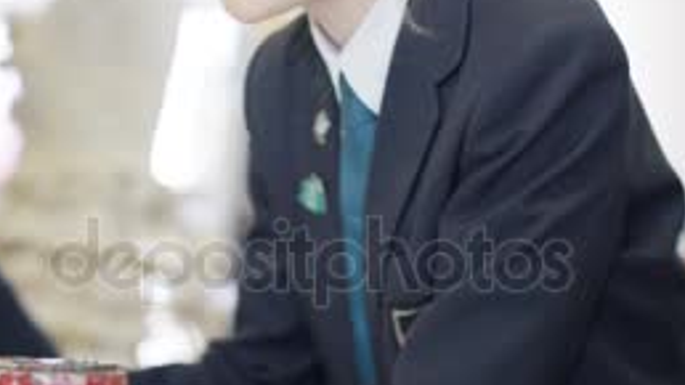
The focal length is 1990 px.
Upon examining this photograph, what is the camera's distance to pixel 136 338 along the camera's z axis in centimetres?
369

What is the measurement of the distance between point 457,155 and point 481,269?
11 centimetres

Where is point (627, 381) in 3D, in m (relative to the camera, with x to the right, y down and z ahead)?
(0.20, 0.13, 1.42)

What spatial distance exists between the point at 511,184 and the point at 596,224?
0.06 m

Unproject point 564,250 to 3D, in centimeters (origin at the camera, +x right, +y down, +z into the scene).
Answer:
(15, 4, 135)

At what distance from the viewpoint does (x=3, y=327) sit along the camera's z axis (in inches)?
90.1

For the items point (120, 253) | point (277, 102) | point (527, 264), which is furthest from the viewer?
point (120, 253)

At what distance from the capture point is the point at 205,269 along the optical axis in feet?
12.0

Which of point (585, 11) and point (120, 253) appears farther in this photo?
point (120, 253)

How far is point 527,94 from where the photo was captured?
1393 millimetres

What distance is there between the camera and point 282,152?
162cm

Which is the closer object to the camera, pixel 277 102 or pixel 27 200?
pixel 277 102

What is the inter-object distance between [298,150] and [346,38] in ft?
0.34

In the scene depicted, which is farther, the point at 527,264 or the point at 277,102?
the point at 277,102

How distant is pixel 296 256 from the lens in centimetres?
159

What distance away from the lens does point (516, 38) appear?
4.66ft

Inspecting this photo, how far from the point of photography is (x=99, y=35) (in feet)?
12.6

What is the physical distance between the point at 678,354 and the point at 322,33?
37 cm

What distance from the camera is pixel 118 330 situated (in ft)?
12.2

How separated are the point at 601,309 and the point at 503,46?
0.20 meters

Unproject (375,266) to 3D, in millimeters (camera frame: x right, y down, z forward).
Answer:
(24, 54, 1466)

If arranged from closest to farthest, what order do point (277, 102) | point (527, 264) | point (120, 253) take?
point (527, 264) < point (277, 102) < point (120, 253)

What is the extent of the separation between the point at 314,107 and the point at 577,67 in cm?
27
